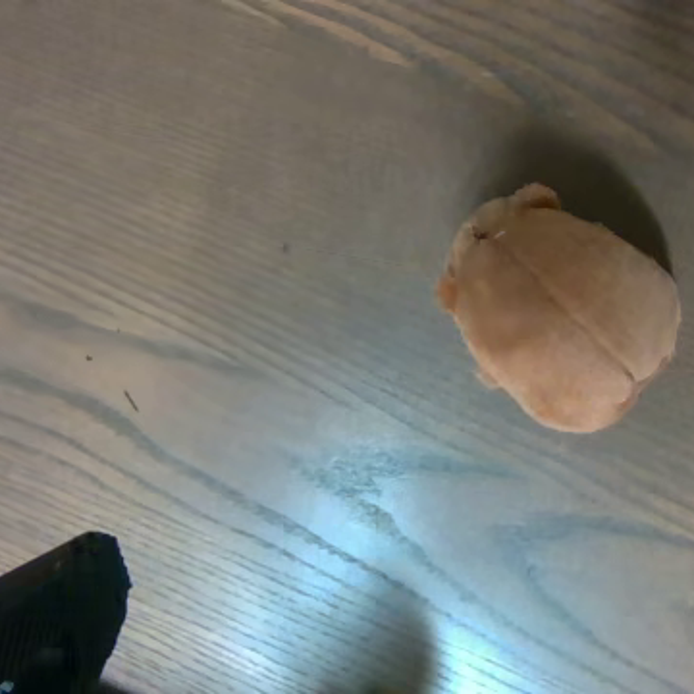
Q: To centre the brown plush toy in the photo, should the brown plush toy be slid left or right, as seen from the camera?
A) left B) right
A: A
Q: Which border of the frame, right or left, lies furthest from the brown plush toy?
A) left B) right
A: A
